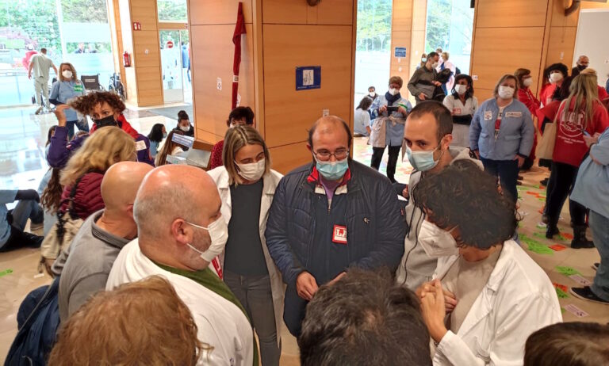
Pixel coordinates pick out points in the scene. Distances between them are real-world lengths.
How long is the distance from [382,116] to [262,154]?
14.6 ft

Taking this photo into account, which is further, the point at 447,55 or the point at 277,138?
the point at 447,55

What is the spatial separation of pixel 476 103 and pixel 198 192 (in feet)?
19.9

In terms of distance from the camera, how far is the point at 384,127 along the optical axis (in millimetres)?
6715

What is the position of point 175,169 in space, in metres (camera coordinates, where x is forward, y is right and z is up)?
(1.60, -0.46, 0.05)

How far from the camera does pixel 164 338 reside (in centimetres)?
98

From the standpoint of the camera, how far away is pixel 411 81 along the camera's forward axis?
336 inches

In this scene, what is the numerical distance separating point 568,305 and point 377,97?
667 centimetres

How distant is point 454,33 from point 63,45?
1381cm

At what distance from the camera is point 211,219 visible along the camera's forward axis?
163 cm

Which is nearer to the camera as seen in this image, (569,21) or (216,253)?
(216,253)

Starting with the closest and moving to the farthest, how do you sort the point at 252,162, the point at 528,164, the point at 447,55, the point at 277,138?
the point at 252,162, the point at 277,138, the point at 528,164, the point at 447,55

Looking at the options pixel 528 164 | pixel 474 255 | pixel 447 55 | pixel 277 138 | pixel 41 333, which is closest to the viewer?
pixel 474 255

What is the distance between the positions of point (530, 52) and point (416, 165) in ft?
22.6

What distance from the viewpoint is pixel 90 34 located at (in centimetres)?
1633

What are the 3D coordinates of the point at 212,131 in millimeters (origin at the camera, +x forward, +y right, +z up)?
(5609, -1154, 639)

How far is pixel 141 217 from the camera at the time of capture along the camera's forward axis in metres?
1.54

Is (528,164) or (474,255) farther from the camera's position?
(528,164)

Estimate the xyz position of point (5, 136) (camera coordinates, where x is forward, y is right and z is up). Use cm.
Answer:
(1042, -693, 108)

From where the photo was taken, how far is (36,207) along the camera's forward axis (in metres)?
5.52

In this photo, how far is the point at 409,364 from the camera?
875mm

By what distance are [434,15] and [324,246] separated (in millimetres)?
14202

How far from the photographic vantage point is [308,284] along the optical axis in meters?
2.32
